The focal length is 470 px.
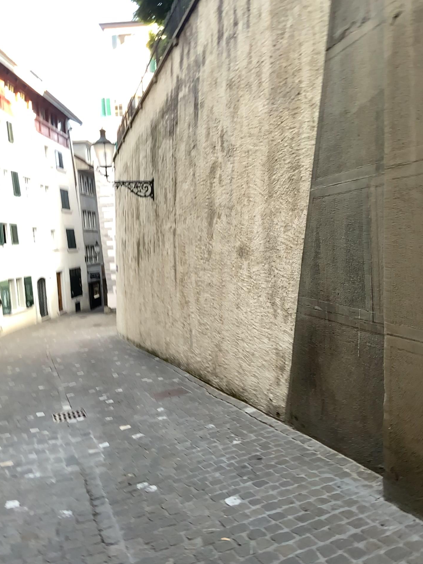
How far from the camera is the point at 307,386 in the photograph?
3.93 meters

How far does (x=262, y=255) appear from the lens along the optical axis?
15.1 ft

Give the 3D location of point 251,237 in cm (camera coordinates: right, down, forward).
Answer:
(41, -45, 484)

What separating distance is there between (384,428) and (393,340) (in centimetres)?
52

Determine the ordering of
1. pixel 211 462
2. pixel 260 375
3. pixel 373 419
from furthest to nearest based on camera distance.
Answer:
pixel 260 375
pixel 211 462
pixel 373 419

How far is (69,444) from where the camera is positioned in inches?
171

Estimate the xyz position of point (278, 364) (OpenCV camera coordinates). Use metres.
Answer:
(0.62, 0.76, 4.36)

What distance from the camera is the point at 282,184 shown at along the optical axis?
162 inches

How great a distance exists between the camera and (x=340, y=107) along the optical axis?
10.1 ft

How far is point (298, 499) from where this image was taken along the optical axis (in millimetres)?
2826

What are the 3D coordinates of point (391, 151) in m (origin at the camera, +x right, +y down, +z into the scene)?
(0.95, -0.69, 2.48)

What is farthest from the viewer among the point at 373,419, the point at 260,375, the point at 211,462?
the point at 260,375

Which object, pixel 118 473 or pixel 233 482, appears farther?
pixel 118 473

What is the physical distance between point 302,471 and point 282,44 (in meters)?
3.43

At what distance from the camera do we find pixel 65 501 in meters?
3.24

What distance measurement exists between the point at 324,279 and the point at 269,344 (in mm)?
1268

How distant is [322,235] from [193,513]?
80.1 inches

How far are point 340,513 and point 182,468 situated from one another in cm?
134

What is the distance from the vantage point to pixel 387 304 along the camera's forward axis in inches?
104

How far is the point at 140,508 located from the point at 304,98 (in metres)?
3.18

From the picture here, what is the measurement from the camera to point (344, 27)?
9.79 feet

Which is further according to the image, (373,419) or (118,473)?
(118,473)
